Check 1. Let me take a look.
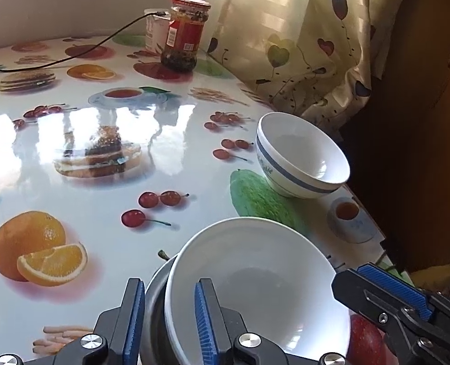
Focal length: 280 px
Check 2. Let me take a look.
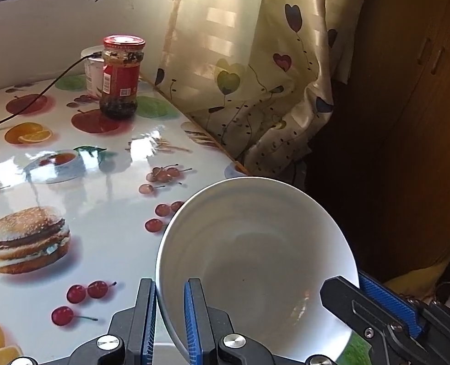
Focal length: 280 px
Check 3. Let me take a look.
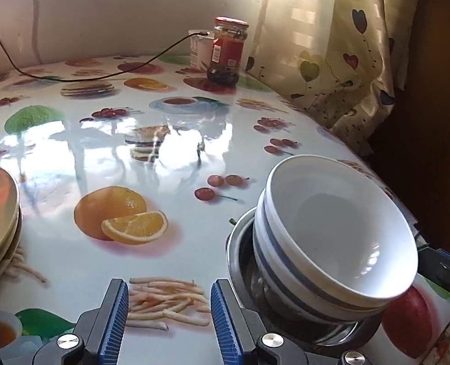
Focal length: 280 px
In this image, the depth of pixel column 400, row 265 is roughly 15.2 centimeters.
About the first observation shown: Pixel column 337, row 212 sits 33.2 centimeters from the camera.
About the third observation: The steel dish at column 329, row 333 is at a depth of 15.0 centimeters.
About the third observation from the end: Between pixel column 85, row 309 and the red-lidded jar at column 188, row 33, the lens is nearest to pixel column 85, row 309.
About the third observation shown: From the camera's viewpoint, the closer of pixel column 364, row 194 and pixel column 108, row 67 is pixel column 364, row 194.
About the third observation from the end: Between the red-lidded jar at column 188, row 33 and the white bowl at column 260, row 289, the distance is 42.0 centimeters.
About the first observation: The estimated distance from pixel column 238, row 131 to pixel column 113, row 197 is 20.3 centimeters.
